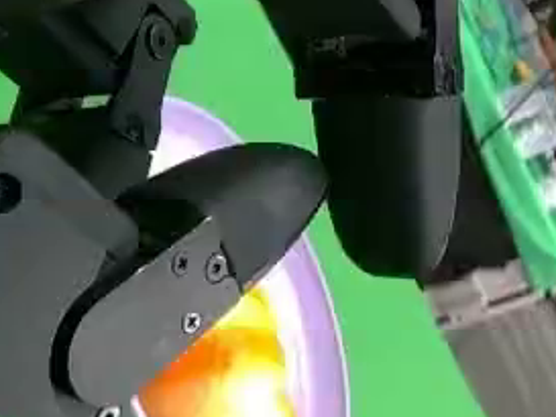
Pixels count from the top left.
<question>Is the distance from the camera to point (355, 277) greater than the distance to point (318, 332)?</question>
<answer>yep</answer>
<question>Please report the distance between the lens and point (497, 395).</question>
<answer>around 1.345 m</answer>
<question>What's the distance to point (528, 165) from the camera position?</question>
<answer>around 1.116 m</answer>
